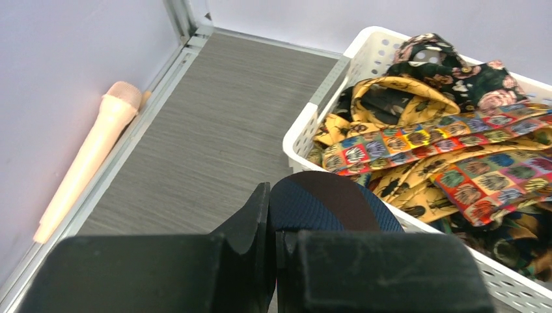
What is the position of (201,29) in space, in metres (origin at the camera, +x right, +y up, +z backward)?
(-0.132, 0.225, -0.495)

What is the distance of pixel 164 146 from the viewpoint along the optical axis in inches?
14.58

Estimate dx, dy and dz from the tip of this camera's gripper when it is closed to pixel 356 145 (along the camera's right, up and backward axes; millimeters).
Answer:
(87, 31, -145)

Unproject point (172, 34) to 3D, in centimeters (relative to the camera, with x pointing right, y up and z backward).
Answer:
(-18.1, 21.4, -49.0)

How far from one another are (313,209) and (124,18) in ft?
1.403

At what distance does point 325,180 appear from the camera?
0.381ft

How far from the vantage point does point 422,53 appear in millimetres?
305

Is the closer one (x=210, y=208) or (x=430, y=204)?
(x=430, y=204)

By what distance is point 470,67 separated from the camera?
0.922 ft

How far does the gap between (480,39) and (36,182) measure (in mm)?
588

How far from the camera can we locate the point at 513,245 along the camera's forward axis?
23.8 cm

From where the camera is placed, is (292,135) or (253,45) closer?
(292,135)

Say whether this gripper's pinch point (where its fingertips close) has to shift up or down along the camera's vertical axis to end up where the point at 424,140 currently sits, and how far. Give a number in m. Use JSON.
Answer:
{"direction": "up", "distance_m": 0.035}

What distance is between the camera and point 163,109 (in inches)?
15.69

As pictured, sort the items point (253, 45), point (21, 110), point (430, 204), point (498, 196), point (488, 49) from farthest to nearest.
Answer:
point (253, 45), point (488, 49), point (21, 110), point (430, 204), point (498, 196)

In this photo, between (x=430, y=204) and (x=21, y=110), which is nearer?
(x=430, y=204)

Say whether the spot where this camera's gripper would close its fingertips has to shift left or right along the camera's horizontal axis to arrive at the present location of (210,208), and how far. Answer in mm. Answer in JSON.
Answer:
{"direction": "left", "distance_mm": 73}

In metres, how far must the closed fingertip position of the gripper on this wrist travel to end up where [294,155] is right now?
0.116

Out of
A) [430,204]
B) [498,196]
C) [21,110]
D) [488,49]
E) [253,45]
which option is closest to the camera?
[498,196]

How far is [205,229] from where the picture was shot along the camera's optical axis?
0.316 m

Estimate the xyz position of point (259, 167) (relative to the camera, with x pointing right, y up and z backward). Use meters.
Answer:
(-0.021, -0.013, -0.349)

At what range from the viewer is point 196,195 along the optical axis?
33.6 cm

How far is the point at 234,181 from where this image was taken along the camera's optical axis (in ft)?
1.123

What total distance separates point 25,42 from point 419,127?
0.420 metres

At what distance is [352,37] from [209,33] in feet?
0.782

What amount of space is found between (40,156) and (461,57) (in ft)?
1.628

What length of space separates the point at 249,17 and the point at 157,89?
0.187 metres
